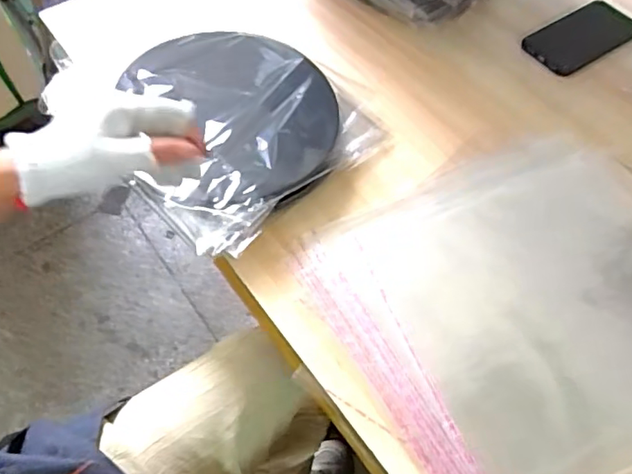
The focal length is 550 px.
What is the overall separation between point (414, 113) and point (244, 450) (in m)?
0.42

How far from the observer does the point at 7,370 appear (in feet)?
4.21

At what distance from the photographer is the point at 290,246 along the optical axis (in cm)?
54.9

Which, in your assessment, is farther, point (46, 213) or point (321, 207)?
point (46, 213)

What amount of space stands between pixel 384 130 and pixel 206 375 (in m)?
0.34

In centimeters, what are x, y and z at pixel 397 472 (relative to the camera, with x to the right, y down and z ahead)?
(6.7, 19.3, 44.6)

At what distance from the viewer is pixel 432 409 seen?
18.63 inches

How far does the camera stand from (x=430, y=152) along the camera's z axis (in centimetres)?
62.1

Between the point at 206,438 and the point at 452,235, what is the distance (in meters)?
0.32

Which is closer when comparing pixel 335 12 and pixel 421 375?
pixel 421 375

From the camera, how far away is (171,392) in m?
0.56

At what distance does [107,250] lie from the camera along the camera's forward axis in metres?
1.45

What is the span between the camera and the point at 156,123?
0.41 metres

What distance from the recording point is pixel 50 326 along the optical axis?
4.404ft

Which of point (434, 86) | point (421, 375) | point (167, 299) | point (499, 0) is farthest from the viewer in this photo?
point (167, 299)

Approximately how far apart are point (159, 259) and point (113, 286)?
13.8 centimetres

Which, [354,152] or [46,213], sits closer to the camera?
[354,152]

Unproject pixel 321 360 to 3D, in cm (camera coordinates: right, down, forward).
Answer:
(0.5, 11.2, 49.3)

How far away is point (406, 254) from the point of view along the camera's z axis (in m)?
0.55

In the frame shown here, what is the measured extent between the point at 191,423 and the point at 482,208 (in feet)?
1.22

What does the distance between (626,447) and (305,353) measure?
281mm

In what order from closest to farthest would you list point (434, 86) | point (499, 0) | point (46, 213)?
point (434, 86)
point (499, 0)
point (46, 213)

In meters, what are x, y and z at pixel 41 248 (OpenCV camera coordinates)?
(-0.741, 0.031, 1.441)
